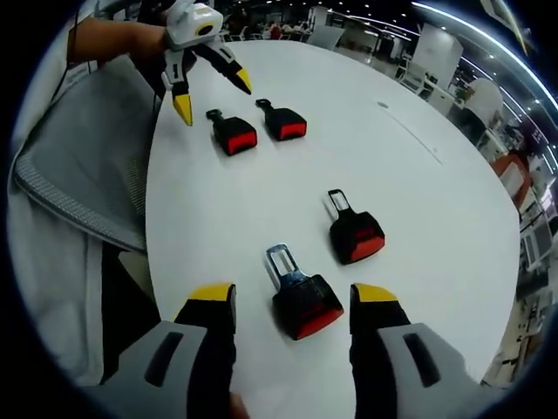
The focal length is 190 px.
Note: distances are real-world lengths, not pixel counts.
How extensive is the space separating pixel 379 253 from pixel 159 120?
473mm

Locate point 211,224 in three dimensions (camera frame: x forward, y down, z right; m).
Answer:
(0.192, 0.017, -0.079)

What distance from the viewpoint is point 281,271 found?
171 millimetres

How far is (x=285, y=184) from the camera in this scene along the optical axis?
0.781 feet

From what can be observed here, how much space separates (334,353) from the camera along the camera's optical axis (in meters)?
0.129

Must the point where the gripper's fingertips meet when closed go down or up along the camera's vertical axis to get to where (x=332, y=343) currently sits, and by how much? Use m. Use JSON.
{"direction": "down", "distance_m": 0.064}

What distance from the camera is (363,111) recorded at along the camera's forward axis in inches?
16.75

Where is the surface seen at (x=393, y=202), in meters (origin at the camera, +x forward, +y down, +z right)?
(0.249, -0.011, 0.170)

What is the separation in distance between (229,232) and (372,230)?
5.94 inches

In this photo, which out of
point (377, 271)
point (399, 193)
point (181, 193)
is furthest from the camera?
point (399, 193)

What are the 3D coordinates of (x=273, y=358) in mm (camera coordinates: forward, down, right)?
(123, 131, -9)

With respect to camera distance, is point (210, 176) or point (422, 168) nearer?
point (210, 176)

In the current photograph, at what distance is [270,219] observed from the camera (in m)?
0.205

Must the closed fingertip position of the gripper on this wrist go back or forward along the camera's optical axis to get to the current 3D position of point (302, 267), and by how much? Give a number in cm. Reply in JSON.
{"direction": "forward", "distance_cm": 5.2}

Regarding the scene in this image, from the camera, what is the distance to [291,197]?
0.744ft

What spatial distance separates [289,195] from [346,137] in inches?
8.00

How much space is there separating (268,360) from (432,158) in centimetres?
56.6

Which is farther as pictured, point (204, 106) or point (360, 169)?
point (204, 106)

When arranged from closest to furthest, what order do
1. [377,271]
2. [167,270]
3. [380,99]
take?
[167,270], [377,271], [380,99]

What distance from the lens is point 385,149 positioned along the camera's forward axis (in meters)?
0.336

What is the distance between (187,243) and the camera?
17.5 centimetres

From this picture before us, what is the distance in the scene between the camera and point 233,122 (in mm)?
258

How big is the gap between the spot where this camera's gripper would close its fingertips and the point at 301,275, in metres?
0.036

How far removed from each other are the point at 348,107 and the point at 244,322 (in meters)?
0.511

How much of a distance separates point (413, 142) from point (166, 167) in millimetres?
578

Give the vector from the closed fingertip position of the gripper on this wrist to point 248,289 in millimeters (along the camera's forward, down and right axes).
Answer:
(33, 13, -37)

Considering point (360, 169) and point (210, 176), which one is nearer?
point (210, 176)
